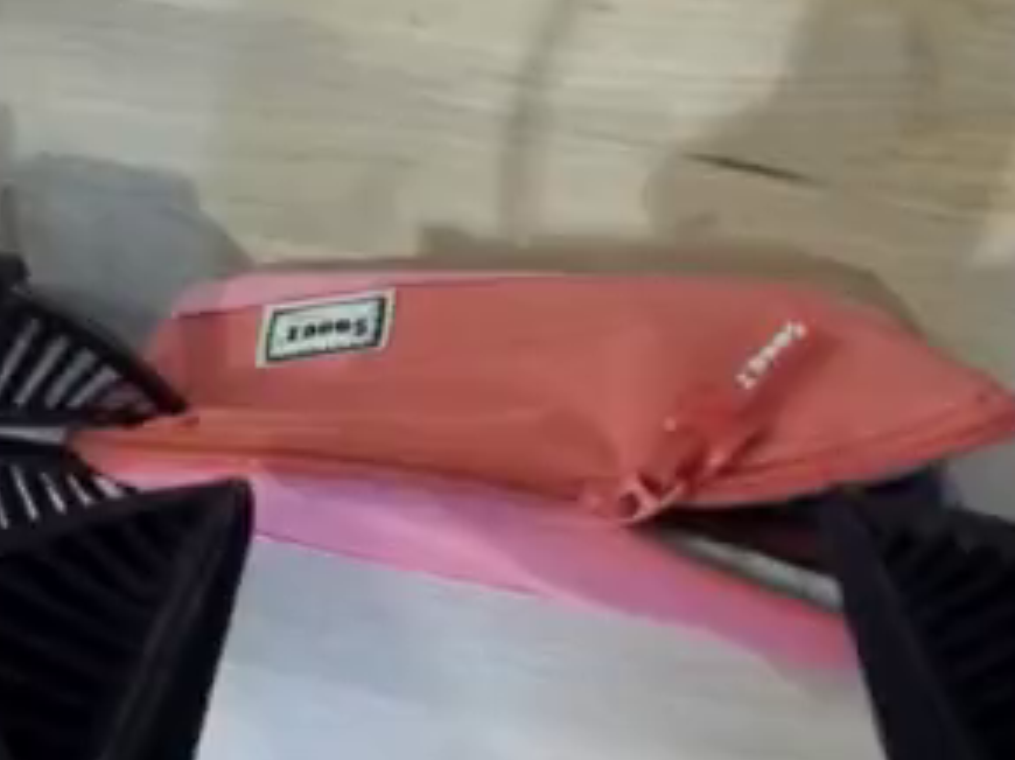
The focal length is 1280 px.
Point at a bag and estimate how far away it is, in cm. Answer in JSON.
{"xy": [463, 418], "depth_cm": 30.2}
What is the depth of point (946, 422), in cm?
27.4
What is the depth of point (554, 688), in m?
0.394
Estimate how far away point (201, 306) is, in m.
0.354
